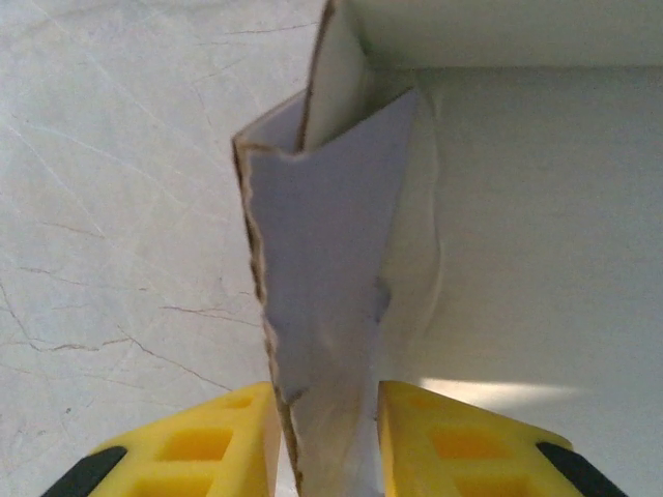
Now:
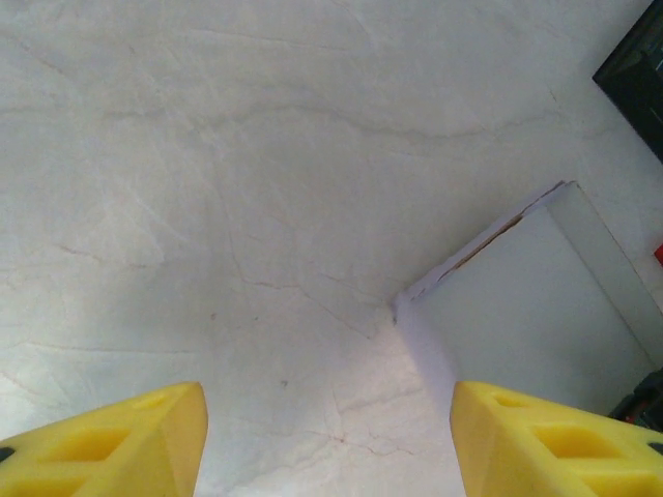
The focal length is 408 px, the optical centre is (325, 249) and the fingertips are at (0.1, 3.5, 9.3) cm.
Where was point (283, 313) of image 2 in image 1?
[112, 393]
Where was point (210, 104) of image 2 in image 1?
out of view
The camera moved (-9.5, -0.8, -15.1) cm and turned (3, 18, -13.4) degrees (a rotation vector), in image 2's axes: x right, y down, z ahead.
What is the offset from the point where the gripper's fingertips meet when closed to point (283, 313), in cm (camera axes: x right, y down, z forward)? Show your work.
In image 1: (112, 393)
Lens distortion: small
Without the rotation = (112, 393) rotated by (-3, -18, 13.4) degrees = (-142, 374)
Shift in x = -142 - 283 = -425 px
Pixels from centre = -142 - 325 = -467 px
Depth = (focal length × move right - pixels from centre × move ahead) / shift = (408 × (-9.5) - (-467) × (-15.1)) / (-425) = (-3876 - 7051.7) / (-425) = -10927.7 / (-425) = 25.7 cm
Right of the camera = (x - centre x) × depth / focal length = (283 - 325) × 25.7 / 408 = -2.6 cm
Down from the camera = (y - centre y) × depth / focal length = (313 - 249) × 25.7 / 408 = 4.0 cm
From the fingertips = (right, down, depth) - fingertips = (-2.6, 4.0, 25.7) - (0.1, 3.5, 9.3) = (-2.7, 0.5, 16.4) cm
Between the fingers? no
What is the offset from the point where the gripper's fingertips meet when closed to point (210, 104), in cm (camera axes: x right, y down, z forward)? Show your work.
In image 1: out of view, so can't triangulate
Depth ≈ 25.3 cm
Right of the camera = (x - centre x) × depth / focal length = (210 - 325) × 25.3 / 408 = -7.1 cm
Down from the camera = (y - centre y) × depth / focal length = (104 - 249) × 25.3 / 408 = -9.0 cm
From the fingertips = (right, down, depth) - fingertips = (-7.1, -9.0, 25.3) - (0.1, 3.5, 9.3) = (-7.2, -12.5, 16.0) cm
Between the fingers? no
